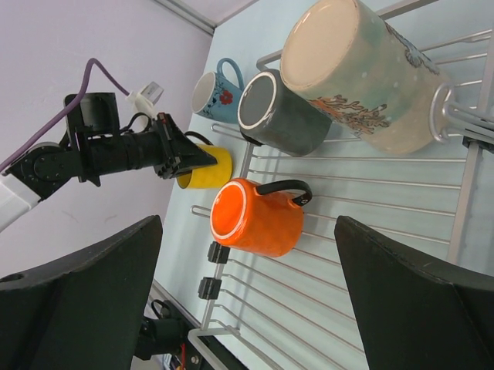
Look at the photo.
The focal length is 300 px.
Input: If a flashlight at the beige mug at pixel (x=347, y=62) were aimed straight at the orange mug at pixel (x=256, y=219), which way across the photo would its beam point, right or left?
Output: left
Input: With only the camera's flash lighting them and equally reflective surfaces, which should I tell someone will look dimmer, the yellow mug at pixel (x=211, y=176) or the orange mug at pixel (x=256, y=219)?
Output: the yellow mug
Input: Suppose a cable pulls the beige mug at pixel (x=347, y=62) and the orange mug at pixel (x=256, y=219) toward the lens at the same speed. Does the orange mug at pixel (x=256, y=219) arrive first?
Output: no
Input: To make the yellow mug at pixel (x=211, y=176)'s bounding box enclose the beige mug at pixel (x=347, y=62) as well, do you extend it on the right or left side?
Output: right
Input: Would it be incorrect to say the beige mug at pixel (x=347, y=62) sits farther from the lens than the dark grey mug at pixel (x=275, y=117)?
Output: yes
